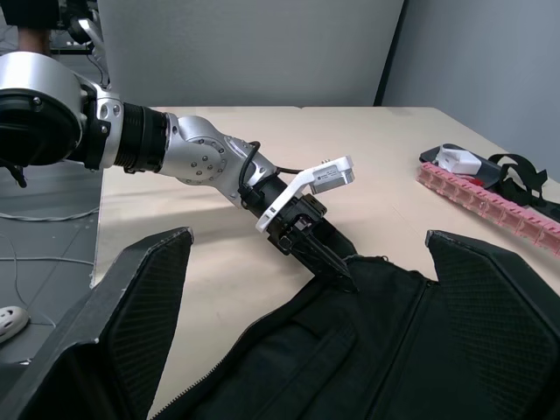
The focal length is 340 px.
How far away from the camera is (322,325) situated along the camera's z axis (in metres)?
0.298

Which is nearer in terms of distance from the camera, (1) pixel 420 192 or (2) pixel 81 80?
(2) pixel 81 80

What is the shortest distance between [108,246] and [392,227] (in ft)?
1.118

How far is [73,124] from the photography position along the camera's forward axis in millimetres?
248

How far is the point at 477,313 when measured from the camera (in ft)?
0.257

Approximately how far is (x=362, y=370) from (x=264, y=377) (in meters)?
0.077

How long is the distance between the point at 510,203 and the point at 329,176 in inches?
12.07

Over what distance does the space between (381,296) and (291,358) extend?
11.0 centimetres

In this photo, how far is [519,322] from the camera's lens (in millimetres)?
65

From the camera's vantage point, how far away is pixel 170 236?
0.295 ft

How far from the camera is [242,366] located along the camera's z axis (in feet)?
0.879

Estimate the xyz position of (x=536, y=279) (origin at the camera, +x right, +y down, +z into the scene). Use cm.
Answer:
(5.3, 1.5, 6.9)

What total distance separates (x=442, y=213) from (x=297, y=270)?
257 millimetres

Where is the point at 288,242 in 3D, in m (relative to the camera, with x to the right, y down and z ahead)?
(0.009, 0.035, 0.334)

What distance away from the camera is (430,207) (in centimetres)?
50.1

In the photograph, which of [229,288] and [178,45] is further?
[178,45]

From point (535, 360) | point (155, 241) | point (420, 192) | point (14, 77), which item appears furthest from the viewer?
point (420, 192)

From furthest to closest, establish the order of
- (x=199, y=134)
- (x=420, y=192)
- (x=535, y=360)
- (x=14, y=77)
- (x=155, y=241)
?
(x=420, y=192), (x=199, y=134), (x=14, y=77), (x=155, y=241), (x=535, y=360)

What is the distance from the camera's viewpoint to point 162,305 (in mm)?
79

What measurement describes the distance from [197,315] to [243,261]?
7.9 centimetres

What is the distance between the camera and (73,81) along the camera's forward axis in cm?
26.0

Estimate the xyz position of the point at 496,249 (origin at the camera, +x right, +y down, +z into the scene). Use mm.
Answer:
(50, 10, 78)

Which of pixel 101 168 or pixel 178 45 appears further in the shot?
pixel 178 45
